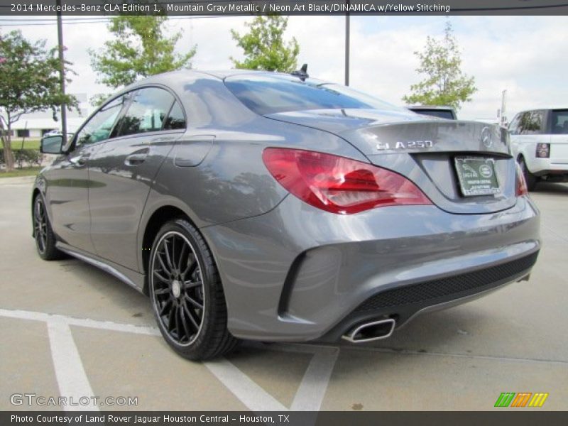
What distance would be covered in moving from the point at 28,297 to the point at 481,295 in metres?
3.29

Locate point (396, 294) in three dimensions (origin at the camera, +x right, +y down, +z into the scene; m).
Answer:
(0.48, 0.34, 2.15)

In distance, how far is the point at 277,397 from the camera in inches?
94.9

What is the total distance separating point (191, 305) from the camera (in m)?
2.72

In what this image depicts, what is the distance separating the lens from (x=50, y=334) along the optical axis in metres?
3.17

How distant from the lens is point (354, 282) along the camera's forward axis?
2084 mm

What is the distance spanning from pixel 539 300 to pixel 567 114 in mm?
8360

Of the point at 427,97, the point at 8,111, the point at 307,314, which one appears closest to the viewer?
the point at 307,314

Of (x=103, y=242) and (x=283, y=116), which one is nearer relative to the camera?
(x=283, y=116)

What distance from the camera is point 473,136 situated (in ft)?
8.27

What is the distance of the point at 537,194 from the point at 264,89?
9.83 m

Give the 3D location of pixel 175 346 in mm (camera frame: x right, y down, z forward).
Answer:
(-600, 738, 2816)

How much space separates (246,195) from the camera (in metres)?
2.31

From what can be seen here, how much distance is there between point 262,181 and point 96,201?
1886mm

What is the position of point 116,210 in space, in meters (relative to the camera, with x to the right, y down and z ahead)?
(-1.12, -0.02, 3.39)

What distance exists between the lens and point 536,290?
409 cm

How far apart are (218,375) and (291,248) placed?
36.3 inches

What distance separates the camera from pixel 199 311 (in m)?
2.65

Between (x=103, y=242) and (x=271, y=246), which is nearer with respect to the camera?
(x=271, y=246)

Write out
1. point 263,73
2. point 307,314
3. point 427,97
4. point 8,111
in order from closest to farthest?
point 307,314 < point 263,73 < point 8,111 < point 427,97

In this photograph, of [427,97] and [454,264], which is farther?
[427,97]

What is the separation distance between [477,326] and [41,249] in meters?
4.19

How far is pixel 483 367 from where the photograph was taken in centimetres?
271
